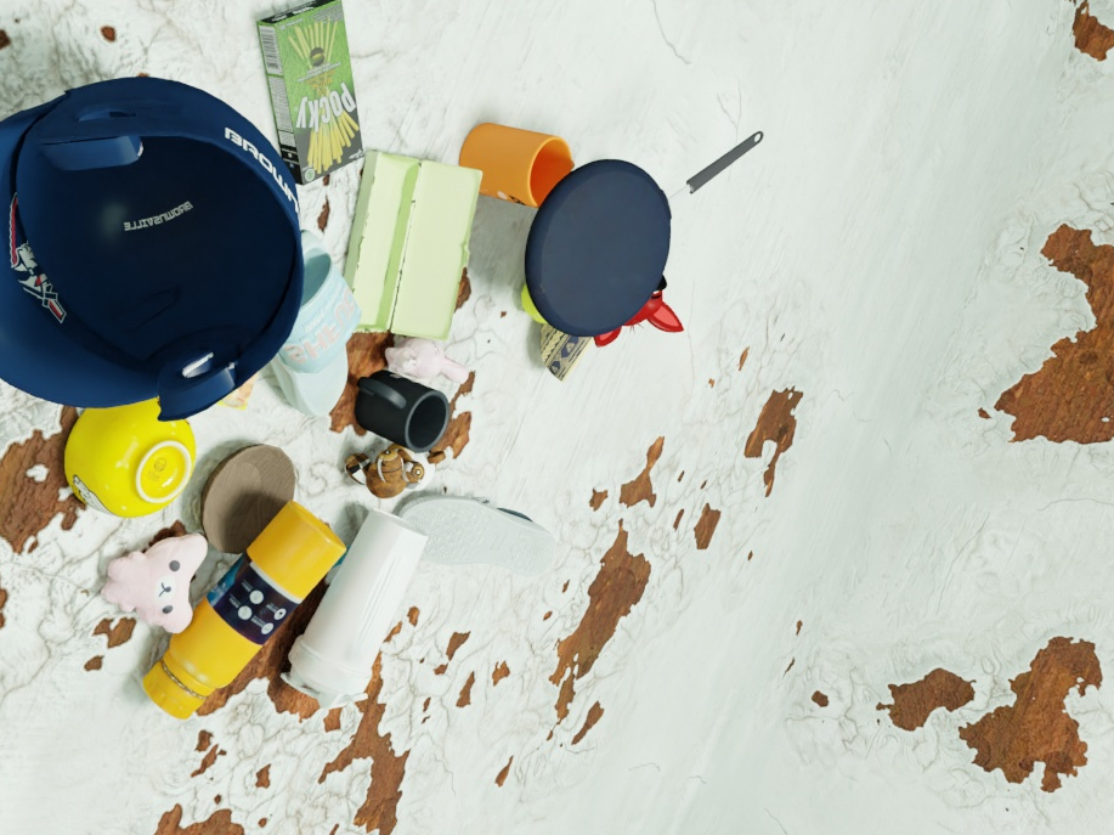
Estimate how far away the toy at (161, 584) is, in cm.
104.8
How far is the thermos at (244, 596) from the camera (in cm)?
111.0
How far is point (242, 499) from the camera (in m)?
1.095
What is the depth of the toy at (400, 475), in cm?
124.4
